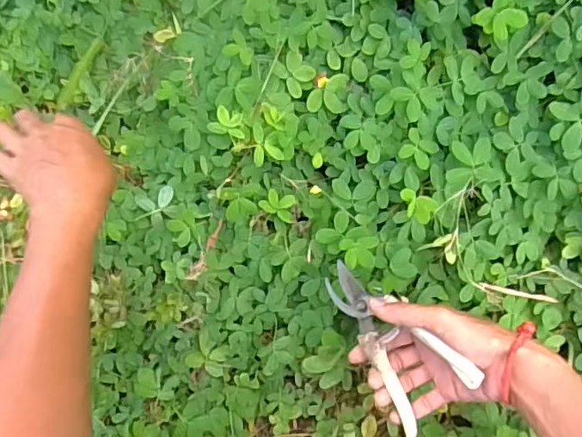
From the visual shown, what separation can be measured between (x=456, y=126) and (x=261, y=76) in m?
0.21

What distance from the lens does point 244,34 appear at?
57.0cm

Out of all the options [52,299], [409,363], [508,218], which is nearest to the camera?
[52,299]

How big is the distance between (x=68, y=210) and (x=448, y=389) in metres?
0.33

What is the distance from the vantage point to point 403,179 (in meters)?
0.54

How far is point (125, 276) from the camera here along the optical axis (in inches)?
24.01

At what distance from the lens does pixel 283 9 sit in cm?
56.4

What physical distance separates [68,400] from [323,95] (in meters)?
0.38

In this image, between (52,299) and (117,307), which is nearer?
(52,299)

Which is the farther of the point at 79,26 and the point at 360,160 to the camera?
the point at 79,26

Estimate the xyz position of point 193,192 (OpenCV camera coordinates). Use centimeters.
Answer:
(-10.9, -2.9, 60.1)

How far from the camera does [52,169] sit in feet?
1.26

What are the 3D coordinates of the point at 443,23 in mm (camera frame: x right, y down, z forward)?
(146, -186, 508)

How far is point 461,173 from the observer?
1.676 ft

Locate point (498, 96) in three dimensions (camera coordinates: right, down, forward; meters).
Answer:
(0.208, -0.122, 0.532)

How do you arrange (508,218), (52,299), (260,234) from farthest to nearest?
(260,234) → (508,218) → (52,299)

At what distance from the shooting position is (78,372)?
323mm

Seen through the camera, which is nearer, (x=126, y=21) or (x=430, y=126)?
(x=430, y=126)

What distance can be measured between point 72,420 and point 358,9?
1.484 ft

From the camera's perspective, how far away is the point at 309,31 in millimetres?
545

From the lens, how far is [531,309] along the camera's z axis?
55.0 cm

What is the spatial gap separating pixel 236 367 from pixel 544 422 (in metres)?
0.31

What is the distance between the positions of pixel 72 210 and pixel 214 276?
0.775 ft
